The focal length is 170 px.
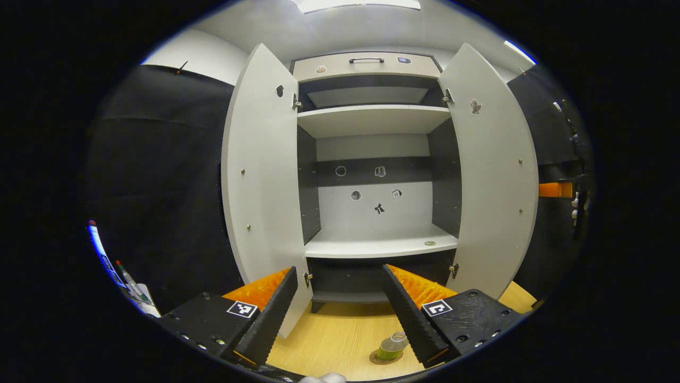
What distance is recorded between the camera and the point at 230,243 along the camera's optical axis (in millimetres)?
209

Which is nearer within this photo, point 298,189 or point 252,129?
point 252,129

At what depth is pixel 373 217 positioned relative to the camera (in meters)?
0.701

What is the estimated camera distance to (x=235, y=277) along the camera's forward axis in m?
0.796

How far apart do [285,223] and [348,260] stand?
45.6cm

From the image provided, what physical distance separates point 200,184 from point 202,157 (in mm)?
158

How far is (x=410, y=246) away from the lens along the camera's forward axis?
466mm

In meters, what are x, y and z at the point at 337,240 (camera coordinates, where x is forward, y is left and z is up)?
(0.566, 0.021, -0.177)

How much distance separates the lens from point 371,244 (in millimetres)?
522

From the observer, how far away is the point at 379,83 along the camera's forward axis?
17.72 inches

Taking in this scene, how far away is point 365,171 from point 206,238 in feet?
2.908

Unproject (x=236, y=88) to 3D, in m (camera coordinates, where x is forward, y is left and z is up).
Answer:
(0.188, 0.179, 0.202)

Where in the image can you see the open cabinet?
[372,119]

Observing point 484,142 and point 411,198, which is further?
point 411,198

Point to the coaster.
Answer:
[377, 361]

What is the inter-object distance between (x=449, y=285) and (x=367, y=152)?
64.4 cm

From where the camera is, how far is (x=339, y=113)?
43.1 cm

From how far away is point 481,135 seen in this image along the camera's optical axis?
0.268m

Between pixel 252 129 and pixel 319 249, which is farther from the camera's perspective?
pixel 319 249

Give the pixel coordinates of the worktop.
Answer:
[340,340]
